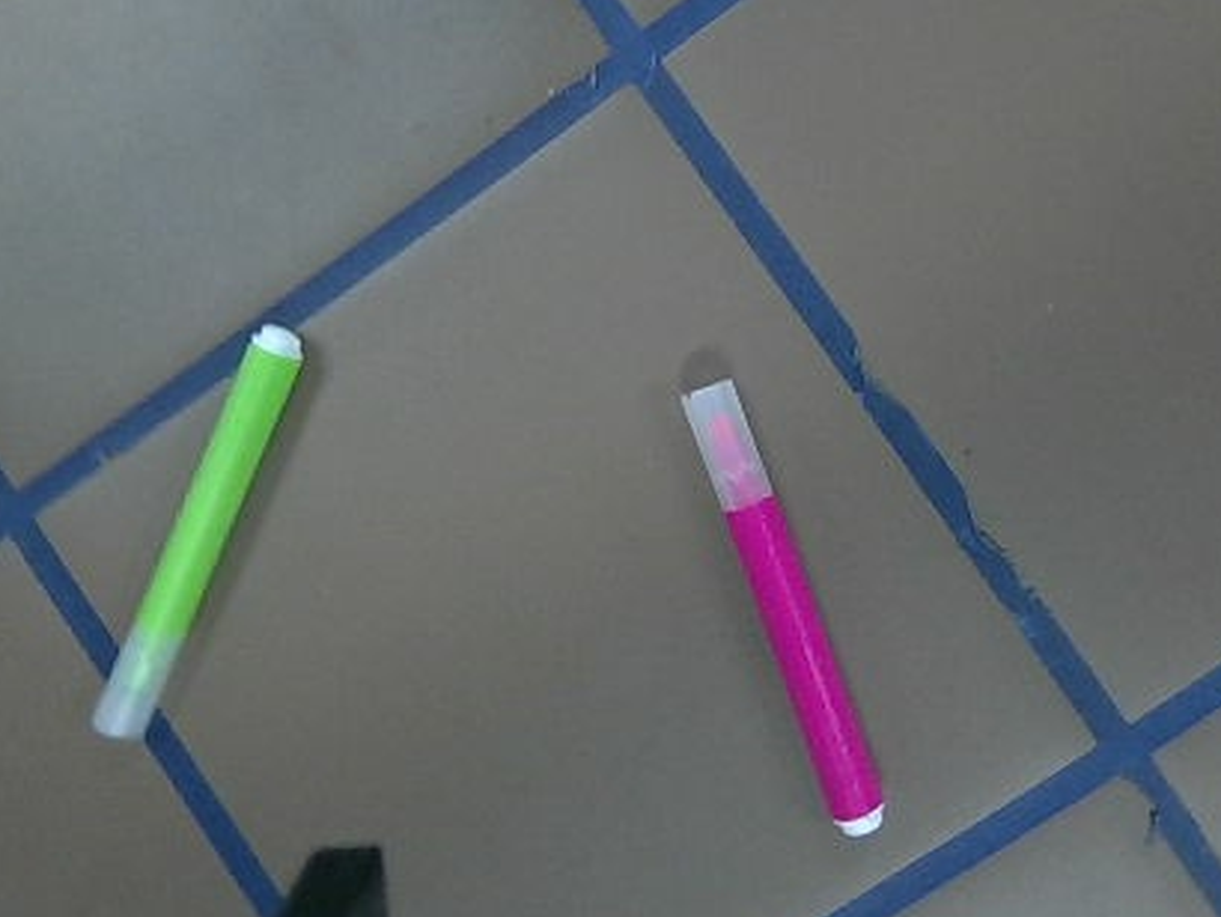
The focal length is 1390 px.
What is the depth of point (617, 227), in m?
0.400
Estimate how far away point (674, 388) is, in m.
0.399
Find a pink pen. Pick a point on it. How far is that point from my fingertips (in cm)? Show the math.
Where the fingertips would meet: at (798, 873), depth: about 16.0 cm
Pink pen: at (766, 546), depth: about 38.5 cm
Forward = object depth - fingertip depth = 38.5 - 16.0 = 22.5 cm
Right of the fingertips: about 0.8 cm
Down from the fingertips: about -1.0 cm
Total distance = sqrt(forward^2 + right^2 + down^2) = sqrt(22.5^2 + 0.8^2 + (-1.0)^2) = 22.5 cm
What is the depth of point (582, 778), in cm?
40.6
